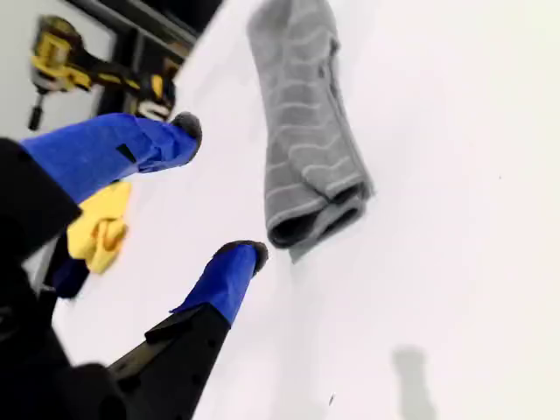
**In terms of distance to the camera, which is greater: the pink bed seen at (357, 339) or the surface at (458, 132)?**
I don't see any pink bed in this image.

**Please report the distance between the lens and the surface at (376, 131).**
10.0 inches

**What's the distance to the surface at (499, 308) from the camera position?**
6.9 inches

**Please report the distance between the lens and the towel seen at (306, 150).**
9.8 inches

